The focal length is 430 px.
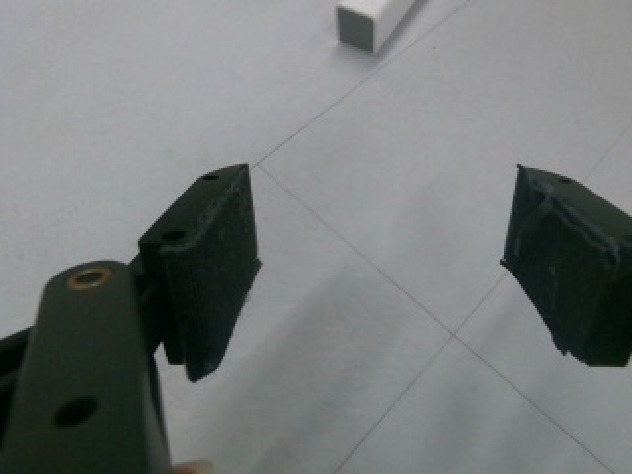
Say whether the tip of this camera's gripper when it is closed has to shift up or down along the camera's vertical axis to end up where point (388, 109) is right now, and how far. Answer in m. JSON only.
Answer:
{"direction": "up", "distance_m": 0.047}

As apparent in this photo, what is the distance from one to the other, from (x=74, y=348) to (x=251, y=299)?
3.06 inches

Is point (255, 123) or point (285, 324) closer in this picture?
point (285, 324)

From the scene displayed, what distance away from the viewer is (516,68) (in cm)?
17.5

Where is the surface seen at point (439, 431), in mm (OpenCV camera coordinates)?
(34, 54, 116)

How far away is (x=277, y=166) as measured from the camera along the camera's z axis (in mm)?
162

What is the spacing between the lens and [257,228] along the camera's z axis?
15.2cm

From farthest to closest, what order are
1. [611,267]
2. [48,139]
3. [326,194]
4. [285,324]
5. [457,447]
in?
[48,139], [326,194], [285,324], [457,447], [611,267]

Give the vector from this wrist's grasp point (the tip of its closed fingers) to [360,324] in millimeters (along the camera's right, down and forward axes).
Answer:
(0, 32, 25)

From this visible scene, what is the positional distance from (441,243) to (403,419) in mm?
57

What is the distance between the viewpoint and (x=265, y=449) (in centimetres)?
11.9

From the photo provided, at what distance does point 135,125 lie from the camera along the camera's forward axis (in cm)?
17.8

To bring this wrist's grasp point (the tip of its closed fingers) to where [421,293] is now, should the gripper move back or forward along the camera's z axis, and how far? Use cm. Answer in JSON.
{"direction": "forward", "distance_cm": 2.8}

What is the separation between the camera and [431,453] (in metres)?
0.114

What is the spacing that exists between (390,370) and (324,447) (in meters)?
0.028

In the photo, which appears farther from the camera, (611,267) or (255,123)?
(255,123)

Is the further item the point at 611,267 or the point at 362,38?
the point at 362,38

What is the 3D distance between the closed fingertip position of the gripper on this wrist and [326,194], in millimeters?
50

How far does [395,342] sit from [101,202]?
116mm

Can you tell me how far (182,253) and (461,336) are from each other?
88mm

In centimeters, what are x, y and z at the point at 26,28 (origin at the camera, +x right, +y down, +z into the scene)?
(-13.4, -9.7, 21.2)

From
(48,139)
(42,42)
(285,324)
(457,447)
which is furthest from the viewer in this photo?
(42,42)

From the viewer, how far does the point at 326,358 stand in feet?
0.422

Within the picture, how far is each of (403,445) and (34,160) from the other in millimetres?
168

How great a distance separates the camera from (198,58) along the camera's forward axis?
0.193m

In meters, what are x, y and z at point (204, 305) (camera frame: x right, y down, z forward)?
(-0.021, 0.013, 0.084)

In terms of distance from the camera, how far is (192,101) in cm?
18.1
